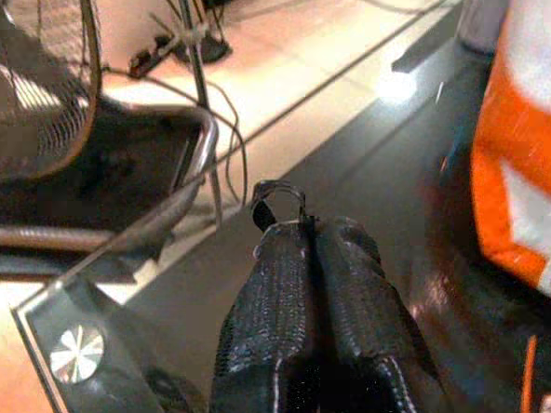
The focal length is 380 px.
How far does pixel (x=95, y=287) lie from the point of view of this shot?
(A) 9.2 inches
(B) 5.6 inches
(A)
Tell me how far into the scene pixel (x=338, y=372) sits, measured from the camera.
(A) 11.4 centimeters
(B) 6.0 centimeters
(B)
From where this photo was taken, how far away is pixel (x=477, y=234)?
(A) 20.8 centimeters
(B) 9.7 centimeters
(A)
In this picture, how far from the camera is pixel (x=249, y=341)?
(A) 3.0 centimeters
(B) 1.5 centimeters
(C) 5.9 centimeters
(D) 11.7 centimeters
(C)
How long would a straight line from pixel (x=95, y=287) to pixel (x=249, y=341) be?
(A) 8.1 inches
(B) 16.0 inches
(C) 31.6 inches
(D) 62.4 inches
(A)
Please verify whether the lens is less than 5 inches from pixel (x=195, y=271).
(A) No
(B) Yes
(A)
